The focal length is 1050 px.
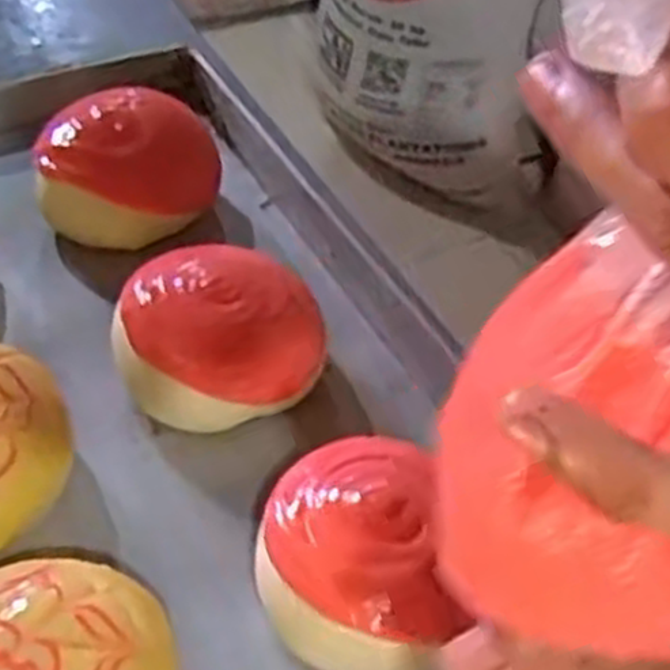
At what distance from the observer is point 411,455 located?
0.426m

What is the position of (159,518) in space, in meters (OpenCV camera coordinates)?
(-0.075, 0.077, 0.447)

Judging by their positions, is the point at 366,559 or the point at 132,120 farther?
the point at 132,120

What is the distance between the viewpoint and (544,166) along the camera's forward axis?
1.812m

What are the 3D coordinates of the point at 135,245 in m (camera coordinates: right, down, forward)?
(-0.105, -0.047, 0.542)

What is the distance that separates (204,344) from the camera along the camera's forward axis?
445mm

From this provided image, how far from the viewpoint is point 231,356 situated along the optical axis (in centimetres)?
44.6

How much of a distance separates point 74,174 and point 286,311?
0.139 m

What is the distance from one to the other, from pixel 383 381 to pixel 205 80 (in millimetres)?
228

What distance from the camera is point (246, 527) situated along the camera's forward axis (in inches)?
17.85

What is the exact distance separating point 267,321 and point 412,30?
122.2 cm

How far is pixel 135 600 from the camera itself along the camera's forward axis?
38.3 centimetres

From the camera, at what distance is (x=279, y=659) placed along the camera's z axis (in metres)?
0.412

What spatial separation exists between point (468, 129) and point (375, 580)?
1.447 metres

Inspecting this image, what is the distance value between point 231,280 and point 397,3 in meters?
1.187

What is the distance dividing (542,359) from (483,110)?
62.57 inches

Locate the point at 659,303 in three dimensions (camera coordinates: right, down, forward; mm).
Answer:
(57, -6, 189)

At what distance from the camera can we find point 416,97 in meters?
1.669

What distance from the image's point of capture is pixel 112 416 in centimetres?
47.0
